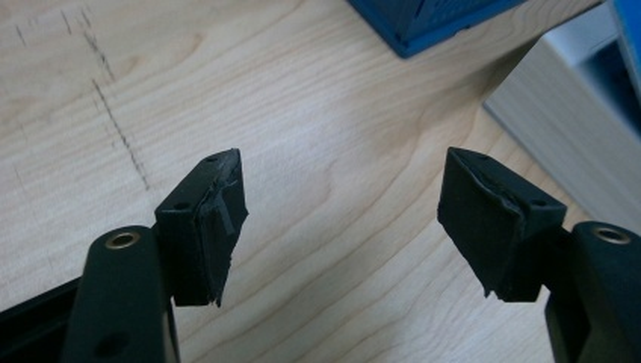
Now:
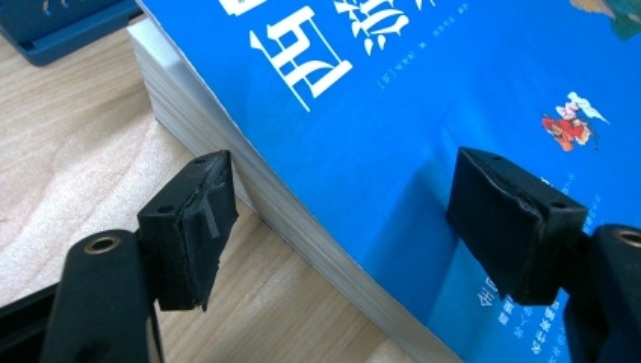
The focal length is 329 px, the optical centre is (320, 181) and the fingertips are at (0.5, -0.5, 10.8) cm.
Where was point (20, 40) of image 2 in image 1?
[403, 40]
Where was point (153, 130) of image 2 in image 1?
[478, 118]
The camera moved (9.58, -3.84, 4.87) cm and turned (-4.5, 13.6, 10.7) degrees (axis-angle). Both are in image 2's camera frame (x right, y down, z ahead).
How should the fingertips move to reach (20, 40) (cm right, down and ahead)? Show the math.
In image 1: (403, 40)
Lens distortion: small
Without the rotation = (403, 40) rotated by (4.5, -13.6, -10.7) degrees = (295, 6)
Disparity in x = 295 - 20 = 275 px
Pixels from centre = 295 - 320 = -25 px
Depth = (focal length · move right - pixels from centre · move ahead) / disparity = (329 · 9.58 - (-25) · 4.87) / 275 = (3151.82 - (-121.75)) / 275 = 3273.57 / 275 = 11.9 cm
Right of the camera = (x - centre x) · depth / focal length = (20 - 320) · 11.9 / 329 = -10.9 cm
Down from the camera = (y - centre y) · depth / focal length = (40 - 181) · 11.9 / 329 = -5.1 cm
Offset = (right, down, depth) - fingertips = (-10.9, -5.1, 11.9) - (0.5, -0.5, 10.8) = (-11.4, -4.6, 1.1) cm
Between the fingers? no
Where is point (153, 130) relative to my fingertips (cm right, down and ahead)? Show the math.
In image 1: (478, 118)
Lens distortion: small
Without the rotation = (478, 118) rotated by (4.5, -13.6, -10.7) degrees = (377, 77)
Disparity in x = 377 - 153 = 224 px
Pixels from centre = 377 - 320 = 57 px
Depth = (focal length · move right - pixels from centre · move ahead) / disparity = (329 · 9.58 - 57 · 4.87) / 224 = (3151.82 - 277.59) / 224 = 2874.23 / 224 = 12.8 cm
Right of the camera = (x - centre x) · depth / focal length = (153 - 320) · 12.8 / 329 = -6.5 cm
Down from the camera = (y - centre y) · depth / focal length = (130 - 181) · 12.8 / 329 = -2.0 cm
Offset = (right, down, depth) - fingertips = (-6.5, -2.0, 12.8) - (0.5, -0.5, 10.8) = (-7.0, -1.5, 2.0) cm
Between the fingers? no
